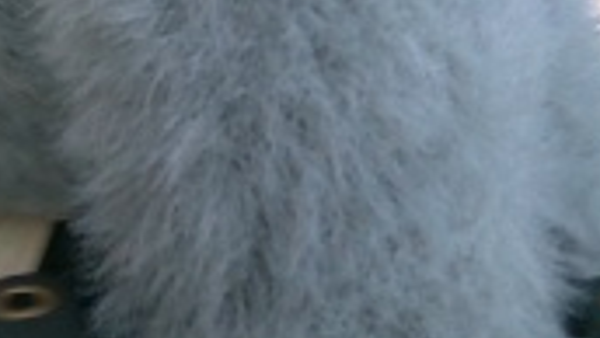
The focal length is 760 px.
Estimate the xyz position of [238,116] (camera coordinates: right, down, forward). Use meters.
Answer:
(-0.006, -0.005, 0.067)

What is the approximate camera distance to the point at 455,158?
72mm

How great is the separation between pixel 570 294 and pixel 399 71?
0.097 ft

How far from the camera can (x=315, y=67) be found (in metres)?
0.068

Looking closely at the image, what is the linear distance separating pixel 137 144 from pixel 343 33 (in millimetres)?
21

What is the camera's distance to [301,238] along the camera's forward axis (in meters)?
0.067

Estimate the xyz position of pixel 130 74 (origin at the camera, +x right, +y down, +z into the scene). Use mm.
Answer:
(-16, -9, 68)

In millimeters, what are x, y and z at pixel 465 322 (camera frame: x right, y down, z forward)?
(15, 14, 71)

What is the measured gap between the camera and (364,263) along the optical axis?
6.8cm

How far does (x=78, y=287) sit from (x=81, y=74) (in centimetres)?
2.1

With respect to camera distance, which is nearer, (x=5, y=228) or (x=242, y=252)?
(x=242, y=252)

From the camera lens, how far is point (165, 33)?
0.221 feet

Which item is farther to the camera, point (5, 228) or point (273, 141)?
point (5, 228)

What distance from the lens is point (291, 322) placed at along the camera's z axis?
67 millimetres

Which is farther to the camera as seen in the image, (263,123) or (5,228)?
(5,228)

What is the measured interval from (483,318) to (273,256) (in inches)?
0.79

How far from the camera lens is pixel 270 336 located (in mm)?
67

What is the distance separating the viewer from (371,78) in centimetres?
6.9

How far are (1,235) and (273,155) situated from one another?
40 millimetres

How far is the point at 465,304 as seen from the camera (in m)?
0.071
